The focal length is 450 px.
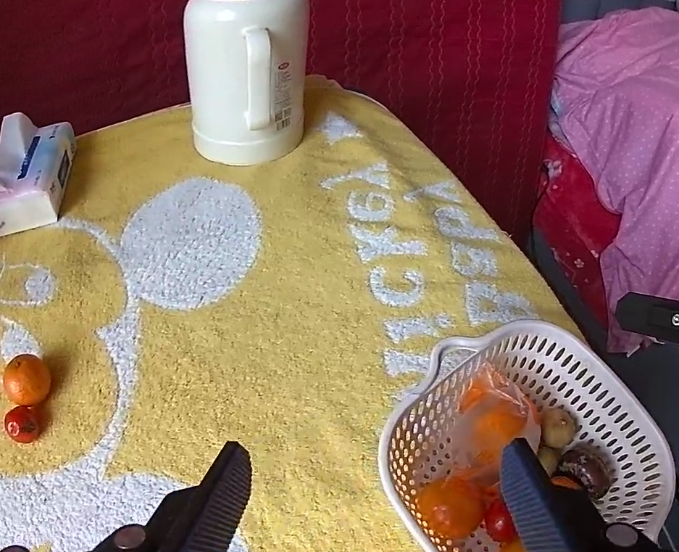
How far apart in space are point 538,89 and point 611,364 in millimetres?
812

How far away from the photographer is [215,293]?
1.156 feet

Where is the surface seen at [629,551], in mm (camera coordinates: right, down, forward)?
(56, 52, 60)

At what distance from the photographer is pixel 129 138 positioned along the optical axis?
1.565 feet

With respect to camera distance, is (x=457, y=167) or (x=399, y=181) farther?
(x=457, y=167)

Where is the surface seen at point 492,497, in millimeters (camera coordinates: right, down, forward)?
(91, 131, 232)

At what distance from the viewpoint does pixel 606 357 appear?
1.106m

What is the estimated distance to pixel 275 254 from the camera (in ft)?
1.252

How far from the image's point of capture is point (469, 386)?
272 mm

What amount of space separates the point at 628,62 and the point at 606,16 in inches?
9.71

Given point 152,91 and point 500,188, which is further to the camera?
point 500,188

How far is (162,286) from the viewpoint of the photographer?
1.159 feet

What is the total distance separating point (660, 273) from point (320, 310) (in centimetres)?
96.5

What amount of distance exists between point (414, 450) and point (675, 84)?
120.9 cm

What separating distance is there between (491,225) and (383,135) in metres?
0.178

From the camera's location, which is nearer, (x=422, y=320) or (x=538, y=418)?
(x=538, y=418)

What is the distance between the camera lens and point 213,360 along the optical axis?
31.5 centimetres

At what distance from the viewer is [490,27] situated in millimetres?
938

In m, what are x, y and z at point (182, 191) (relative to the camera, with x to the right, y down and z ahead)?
(-0.156, -0.087, 0.422)

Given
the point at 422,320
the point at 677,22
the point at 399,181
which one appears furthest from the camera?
the point at 677,22

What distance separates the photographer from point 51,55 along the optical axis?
2.213ft

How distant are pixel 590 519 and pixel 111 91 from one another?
38.28 inches

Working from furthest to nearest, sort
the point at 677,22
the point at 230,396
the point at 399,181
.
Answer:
the point at 677,22
the point at 399,181
the point at 230,396
